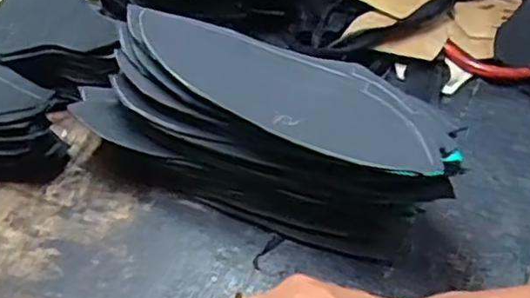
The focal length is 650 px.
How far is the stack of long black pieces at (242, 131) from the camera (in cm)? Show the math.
Endpoints: (115, 59), (453, 196)
Physical span ≈ 24.1 cm
Span in the image = sqrt((453 - 115)^2 + (196 - 59)^2) = 365 px
Distance = focal length * physical span / span in the image = 650 * 24.1 / 365 = 42.9 cm
